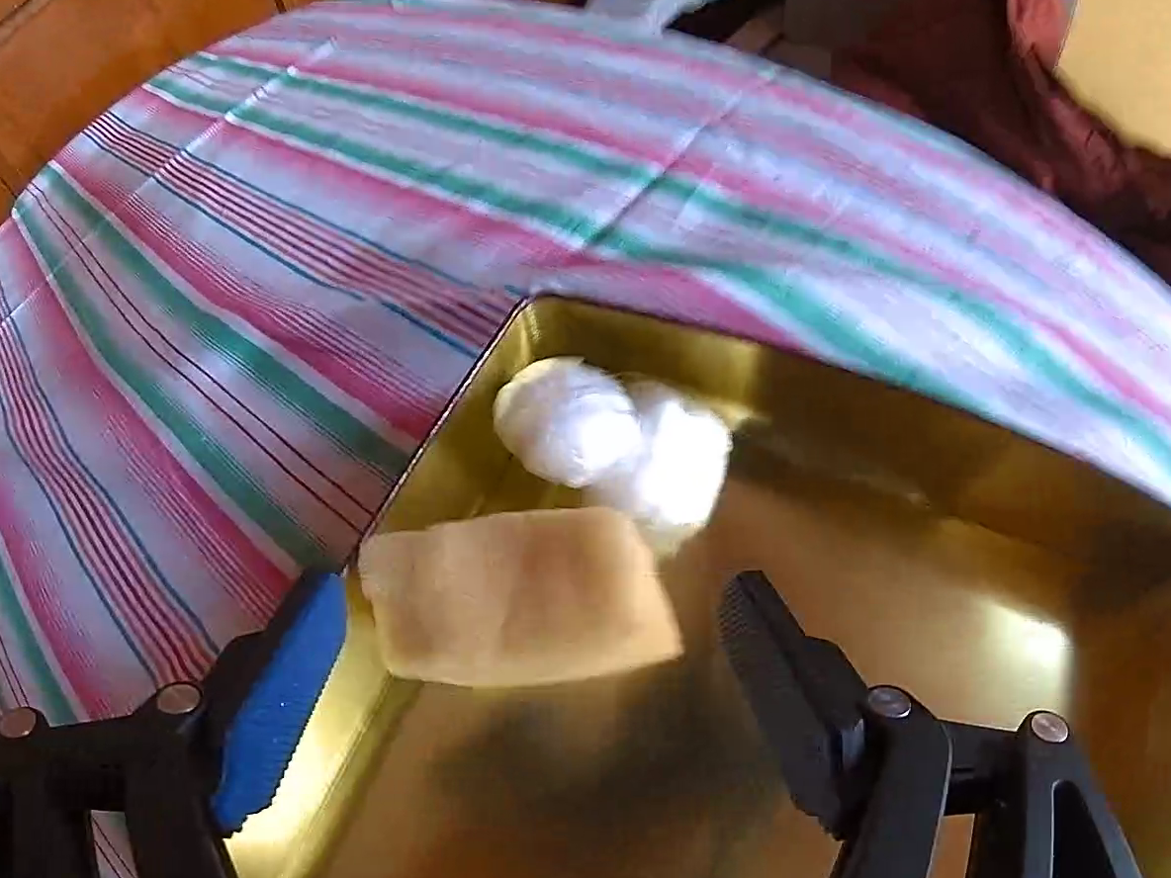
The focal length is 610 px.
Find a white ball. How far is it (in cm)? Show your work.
Location: (561, 416)
Edge pixels: (533, 363), (598, 477)
Span in pixels = sqrt((598 - 533)^2 + (477 - 363)^2) = 131 px
Physical span: about 3.7 cm
Depth = focal length * physical span / span in pixels = 610 * 3.7 / 131 = 17.2 cm
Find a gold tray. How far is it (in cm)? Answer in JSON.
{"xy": [587, 840], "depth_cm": 14.3}
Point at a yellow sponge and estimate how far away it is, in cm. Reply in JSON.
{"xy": [499, 599], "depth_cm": 13.2}
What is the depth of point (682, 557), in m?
0.182
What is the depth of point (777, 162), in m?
0.266
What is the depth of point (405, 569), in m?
0.136
